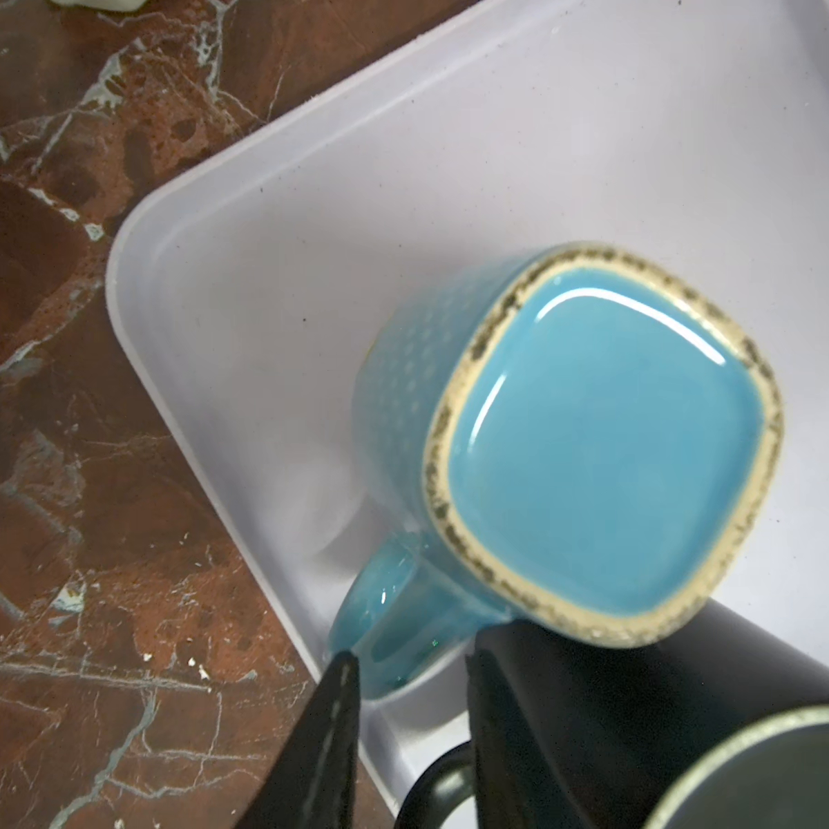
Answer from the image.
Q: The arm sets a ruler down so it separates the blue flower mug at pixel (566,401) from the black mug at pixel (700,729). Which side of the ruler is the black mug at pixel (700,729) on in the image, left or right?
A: right
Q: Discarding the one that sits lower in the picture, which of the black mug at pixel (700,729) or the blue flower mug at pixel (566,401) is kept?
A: the blue flower mug
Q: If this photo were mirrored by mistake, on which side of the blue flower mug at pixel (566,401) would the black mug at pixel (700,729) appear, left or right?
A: left
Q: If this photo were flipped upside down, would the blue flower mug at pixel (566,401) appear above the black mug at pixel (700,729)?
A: no
